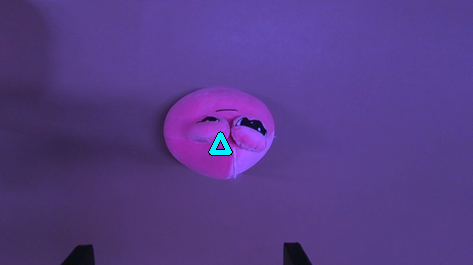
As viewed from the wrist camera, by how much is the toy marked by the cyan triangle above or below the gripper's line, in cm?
up: 1.0 cm
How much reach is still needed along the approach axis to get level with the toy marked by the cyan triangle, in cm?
30.9 cm
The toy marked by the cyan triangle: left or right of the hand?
right
